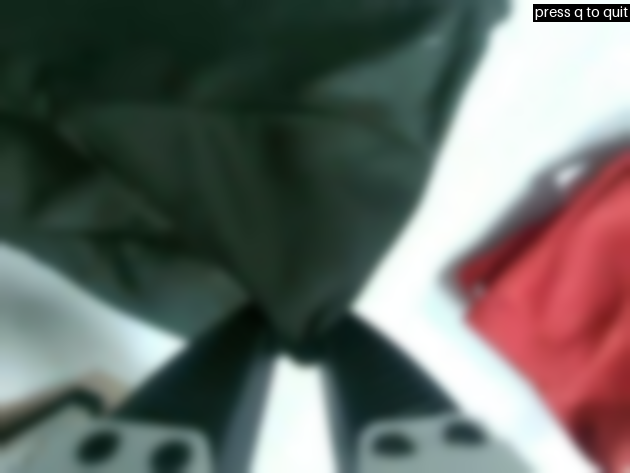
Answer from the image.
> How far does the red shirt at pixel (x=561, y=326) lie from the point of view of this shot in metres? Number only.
0.216
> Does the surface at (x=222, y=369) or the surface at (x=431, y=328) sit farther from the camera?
surface at (x=431, y=328)
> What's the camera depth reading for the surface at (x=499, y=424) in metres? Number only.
0.262
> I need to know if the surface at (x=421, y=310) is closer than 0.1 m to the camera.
no
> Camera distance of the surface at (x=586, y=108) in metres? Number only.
0.212
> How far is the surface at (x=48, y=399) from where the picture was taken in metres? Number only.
0.231
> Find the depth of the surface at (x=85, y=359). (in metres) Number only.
0.230
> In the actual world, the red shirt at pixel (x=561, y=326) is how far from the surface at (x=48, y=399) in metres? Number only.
0.259
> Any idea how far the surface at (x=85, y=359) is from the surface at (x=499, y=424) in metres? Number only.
0.233
